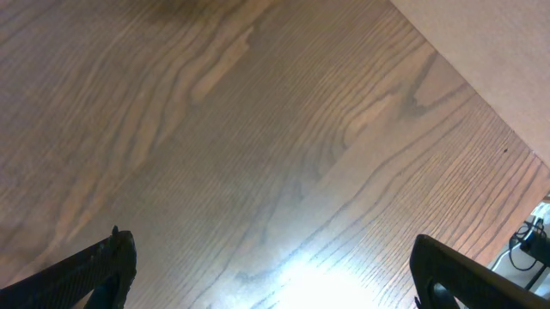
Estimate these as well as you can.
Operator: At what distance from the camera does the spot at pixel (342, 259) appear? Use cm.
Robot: 36.9 centimeters
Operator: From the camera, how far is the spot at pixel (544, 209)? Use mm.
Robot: 443 millimeters
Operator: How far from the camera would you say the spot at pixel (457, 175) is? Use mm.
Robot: 389 millimeters
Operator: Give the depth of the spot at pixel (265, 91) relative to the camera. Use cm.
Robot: 35.4 centimeters
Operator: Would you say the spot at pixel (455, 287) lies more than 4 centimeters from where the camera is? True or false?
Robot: true
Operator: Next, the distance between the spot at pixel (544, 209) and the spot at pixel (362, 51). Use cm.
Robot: 39.5 centimeters
